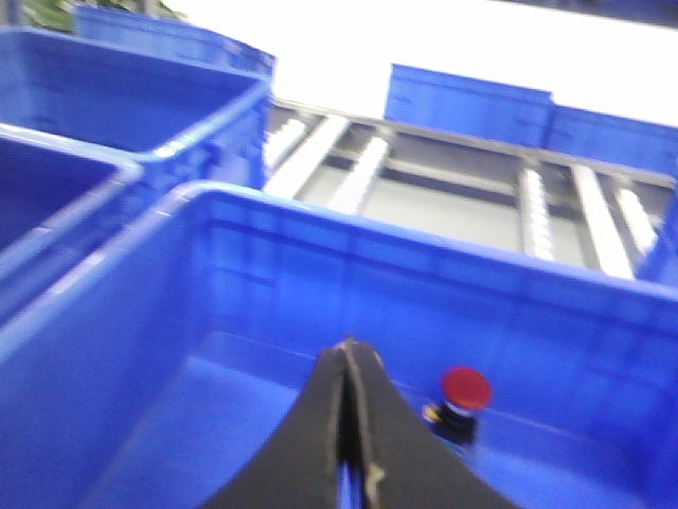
need width of the red button
No need to be exact.

0.04 metres

How far back from the lens is the deep blue ribbed plastic crate at (462, 105)? No need to be exact.

1.14 metres

